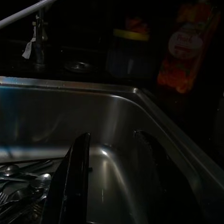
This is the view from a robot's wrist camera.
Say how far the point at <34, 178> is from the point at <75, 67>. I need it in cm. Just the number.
30.9
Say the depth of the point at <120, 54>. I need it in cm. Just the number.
52.6
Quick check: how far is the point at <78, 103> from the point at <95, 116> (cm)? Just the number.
6.2
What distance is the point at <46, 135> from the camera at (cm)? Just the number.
52.1
